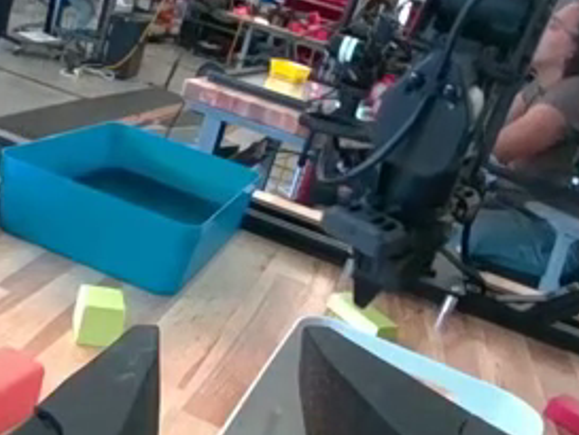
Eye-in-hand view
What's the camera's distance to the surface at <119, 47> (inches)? Approximately 180 in.
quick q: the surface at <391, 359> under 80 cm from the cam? yes
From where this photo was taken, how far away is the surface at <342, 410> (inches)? Depth: 3 in.
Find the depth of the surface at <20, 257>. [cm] 53 cm from the camera.
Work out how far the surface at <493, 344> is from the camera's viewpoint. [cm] Maybe 70 cm.
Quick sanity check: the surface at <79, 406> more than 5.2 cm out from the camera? yes
